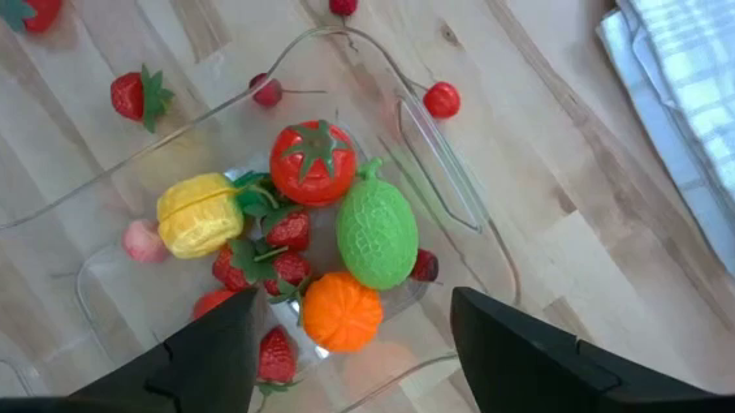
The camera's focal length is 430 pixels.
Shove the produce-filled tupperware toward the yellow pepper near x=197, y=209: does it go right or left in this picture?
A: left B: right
B
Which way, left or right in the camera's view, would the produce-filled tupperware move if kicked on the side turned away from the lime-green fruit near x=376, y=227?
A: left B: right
B
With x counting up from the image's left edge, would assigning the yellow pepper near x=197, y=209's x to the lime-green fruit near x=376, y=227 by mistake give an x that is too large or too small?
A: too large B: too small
B
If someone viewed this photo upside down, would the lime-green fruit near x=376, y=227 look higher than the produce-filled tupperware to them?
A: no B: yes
A
